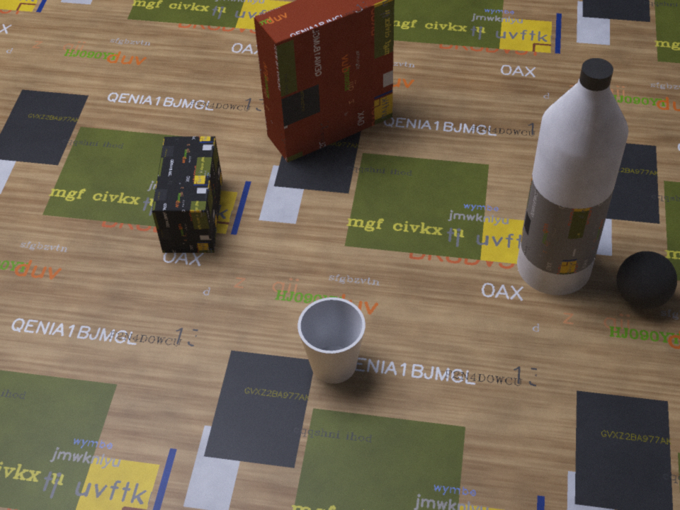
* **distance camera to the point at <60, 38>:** 1.5 m
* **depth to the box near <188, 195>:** 1.2 m
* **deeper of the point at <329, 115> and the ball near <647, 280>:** the point at <329, 115>
